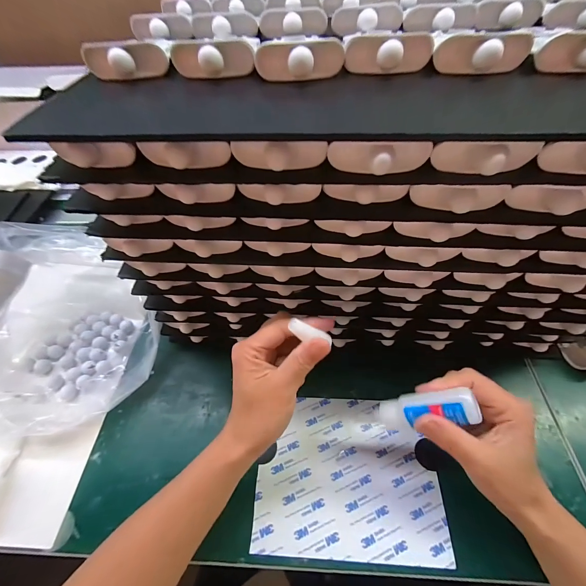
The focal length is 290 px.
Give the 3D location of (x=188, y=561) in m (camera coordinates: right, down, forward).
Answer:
(-0.087, 0.224, 0.242)

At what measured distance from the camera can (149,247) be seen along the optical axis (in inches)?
9.78

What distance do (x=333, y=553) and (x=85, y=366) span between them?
33.6 centimetres

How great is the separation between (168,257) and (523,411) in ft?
1.02

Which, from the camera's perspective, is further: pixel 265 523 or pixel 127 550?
pixel 265 523

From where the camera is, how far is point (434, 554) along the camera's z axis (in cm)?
25.1

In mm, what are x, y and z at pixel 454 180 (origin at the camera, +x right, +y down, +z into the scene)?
(96, -67, 172)

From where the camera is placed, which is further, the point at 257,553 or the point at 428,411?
the point at 257,553

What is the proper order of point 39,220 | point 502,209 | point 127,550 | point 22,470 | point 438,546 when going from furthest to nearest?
point 39,220 > point 22,470 > point 438,546 > point 127,550 > point 502,209

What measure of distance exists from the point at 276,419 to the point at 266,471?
107mm

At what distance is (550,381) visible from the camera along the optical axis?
33.9 cm

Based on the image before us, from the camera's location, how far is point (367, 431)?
311mm

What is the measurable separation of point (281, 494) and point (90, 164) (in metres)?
0.32

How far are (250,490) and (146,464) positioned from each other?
0.366 feet

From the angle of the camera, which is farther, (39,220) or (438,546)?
(39,220)

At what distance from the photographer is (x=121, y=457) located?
305 millimetres

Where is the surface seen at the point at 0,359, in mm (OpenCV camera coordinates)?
(-338, 76, 335)

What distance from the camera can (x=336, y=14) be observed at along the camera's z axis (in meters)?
0.25

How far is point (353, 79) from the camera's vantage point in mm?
205

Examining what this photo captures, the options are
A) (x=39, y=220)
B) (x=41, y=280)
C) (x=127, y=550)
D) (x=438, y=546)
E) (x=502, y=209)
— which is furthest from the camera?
(x=39, y=220)

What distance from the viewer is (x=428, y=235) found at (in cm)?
20.7

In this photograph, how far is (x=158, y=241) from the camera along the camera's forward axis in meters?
0.25

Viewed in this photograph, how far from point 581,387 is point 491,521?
20.2 cm
